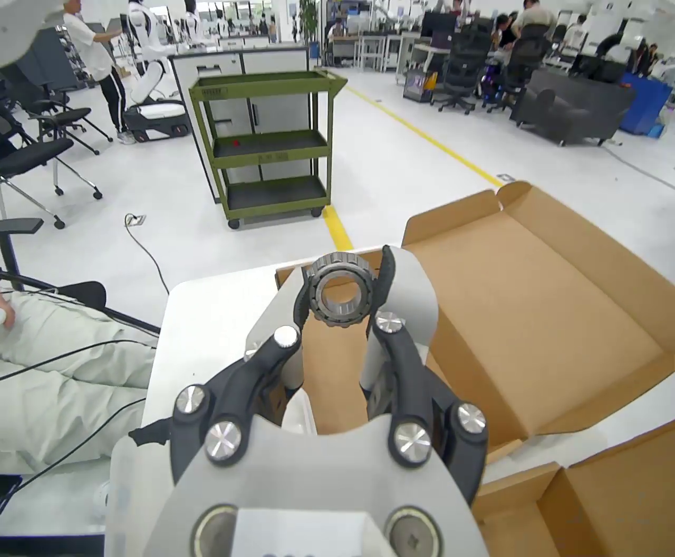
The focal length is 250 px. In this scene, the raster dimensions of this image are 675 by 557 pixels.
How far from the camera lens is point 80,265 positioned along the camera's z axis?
1290 millimetres

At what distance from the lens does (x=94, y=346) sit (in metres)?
0.516

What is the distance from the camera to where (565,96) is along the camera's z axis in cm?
210.5

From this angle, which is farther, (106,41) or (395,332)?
(106,41)

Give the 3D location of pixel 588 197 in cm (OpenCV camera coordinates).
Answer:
(190.2, -50.9, 172.0)

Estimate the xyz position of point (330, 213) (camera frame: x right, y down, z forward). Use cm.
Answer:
(-0.7, -32.3, 156.3)

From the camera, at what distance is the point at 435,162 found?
6.666 feet

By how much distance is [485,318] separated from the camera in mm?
326

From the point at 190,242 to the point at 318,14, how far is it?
4.716 m

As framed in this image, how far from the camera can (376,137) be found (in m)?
2.371

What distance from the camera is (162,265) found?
50.78 inches

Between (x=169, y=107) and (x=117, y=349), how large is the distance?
2.804 m

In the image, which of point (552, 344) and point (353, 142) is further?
point (353, 142)

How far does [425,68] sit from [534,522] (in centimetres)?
390.9

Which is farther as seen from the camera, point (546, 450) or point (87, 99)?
point (87, 99)

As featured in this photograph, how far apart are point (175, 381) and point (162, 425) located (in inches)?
5.58

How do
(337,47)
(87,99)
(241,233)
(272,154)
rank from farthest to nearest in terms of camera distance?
(337,47), (87,99), (241,233), (272,154)

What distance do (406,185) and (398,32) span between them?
3.753 metres

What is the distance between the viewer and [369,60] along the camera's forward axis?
170.97 inches

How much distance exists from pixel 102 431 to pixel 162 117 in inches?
111.82

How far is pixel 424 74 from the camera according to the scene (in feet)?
9.749

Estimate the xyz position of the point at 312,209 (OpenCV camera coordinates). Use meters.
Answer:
(-0.119, -0.344, 1.539)

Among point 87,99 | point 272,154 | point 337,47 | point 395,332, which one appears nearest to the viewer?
point 395,332
